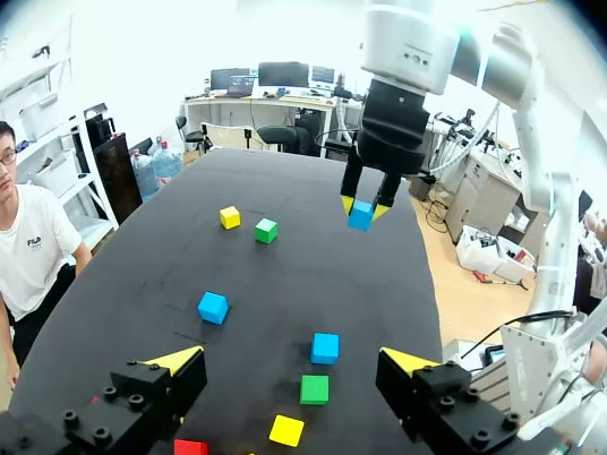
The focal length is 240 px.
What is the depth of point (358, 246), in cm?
45.0
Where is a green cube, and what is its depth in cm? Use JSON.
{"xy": [314, 388], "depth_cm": 23.9}
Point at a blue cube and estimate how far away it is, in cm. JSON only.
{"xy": [325, 348], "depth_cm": 27.5}
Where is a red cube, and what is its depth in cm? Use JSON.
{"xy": [190, 452], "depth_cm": 17.5}
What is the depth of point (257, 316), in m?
0.333
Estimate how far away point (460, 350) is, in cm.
70.5
